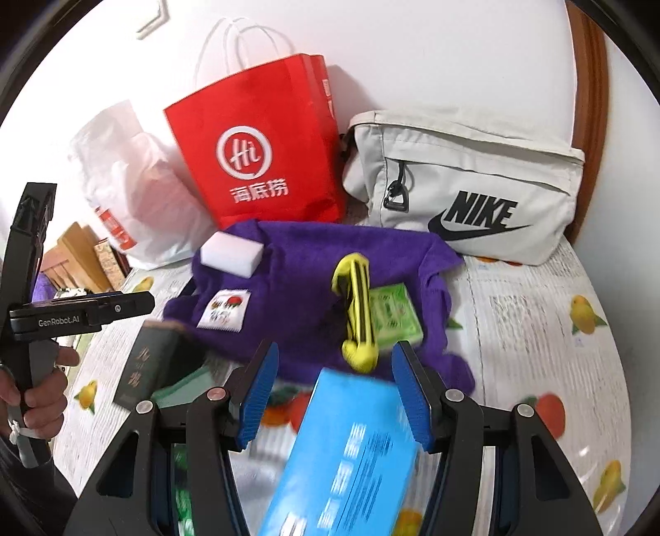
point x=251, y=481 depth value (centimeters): 18
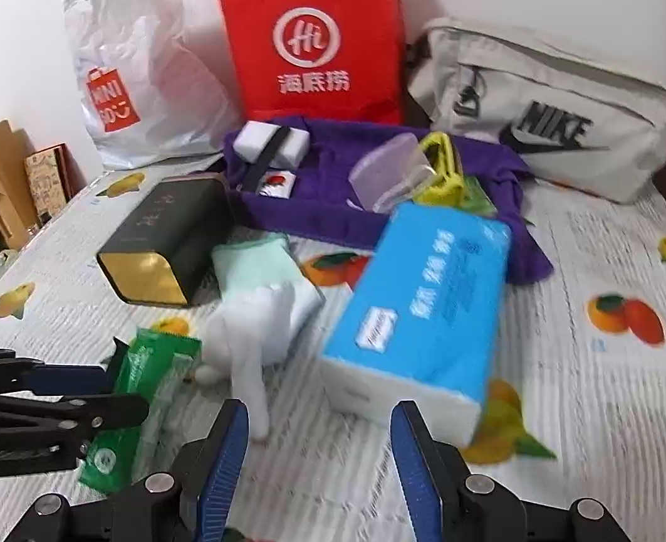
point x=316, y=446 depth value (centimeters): 21
